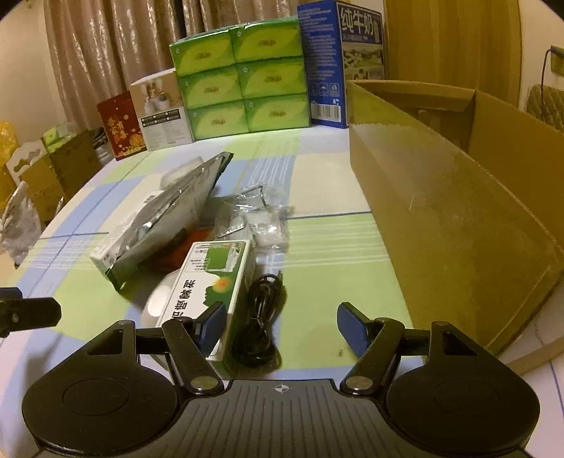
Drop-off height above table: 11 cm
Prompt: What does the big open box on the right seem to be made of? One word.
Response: Cardboard

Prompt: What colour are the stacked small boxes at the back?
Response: Mostly green

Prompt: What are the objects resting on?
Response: They are on a table with a checked covering.

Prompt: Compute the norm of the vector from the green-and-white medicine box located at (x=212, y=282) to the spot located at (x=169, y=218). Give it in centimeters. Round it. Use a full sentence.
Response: The straight-line distance between the green-and-white medicine box located at (x=212, y=282) and the spot located at (x=169, y=218) is 8 cm.

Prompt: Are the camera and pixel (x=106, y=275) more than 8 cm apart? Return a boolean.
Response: true

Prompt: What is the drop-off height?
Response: The drop-off height is 11 cm above the table.

